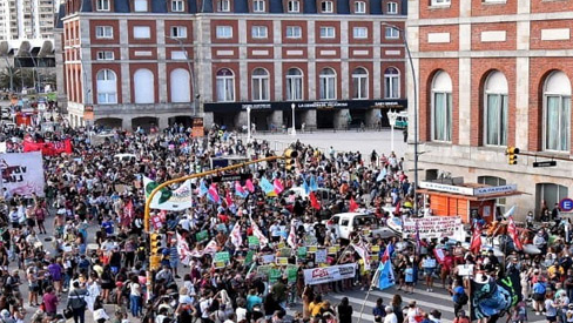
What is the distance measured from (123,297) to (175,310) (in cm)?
259

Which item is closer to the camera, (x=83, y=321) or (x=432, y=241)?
(x=83, y=321)

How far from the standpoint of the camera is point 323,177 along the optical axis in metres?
49.7

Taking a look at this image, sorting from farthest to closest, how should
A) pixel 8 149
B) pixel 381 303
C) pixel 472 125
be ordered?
pixel 8 149 > pixel 472 125 > pixel 381 303

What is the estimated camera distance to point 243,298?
86.5ft

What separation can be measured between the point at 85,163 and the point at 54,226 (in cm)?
1361

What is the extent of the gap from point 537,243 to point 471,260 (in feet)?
20.7

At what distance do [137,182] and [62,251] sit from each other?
1533cm

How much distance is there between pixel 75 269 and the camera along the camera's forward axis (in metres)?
29.3

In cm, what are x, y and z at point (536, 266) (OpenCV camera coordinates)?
(763, 320, 2943)

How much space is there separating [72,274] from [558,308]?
14505 mm

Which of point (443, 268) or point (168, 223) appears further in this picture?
point (168, 223)

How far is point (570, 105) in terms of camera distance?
41.6m

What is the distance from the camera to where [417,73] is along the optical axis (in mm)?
48877

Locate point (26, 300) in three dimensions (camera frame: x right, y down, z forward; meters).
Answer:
(-8.40, 4.47, 30.26)

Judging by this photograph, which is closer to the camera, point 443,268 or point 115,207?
point 443,268

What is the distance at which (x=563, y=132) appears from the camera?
42115mm

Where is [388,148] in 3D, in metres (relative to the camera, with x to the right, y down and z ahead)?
(7.74, -0.98, 73.07)

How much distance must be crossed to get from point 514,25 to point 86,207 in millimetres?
20743

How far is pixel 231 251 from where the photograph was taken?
3136 centimetres

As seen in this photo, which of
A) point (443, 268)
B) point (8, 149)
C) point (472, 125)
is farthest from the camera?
point (8, 149)

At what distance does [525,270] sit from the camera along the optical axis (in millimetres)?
30881

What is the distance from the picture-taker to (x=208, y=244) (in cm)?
3216
